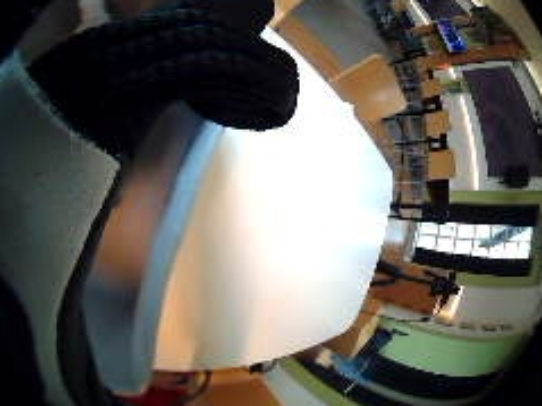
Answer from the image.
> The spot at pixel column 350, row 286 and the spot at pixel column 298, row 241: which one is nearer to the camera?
The spot at pixel column 298, row 241.
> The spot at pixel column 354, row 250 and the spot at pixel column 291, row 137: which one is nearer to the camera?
The spot at pixel column 291, row 137.
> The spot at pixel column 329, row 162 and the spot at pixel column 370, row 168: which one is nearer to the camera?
The spot at pixel column 329, row 162.
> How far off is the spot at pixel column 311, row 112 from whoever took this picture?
36 cm.
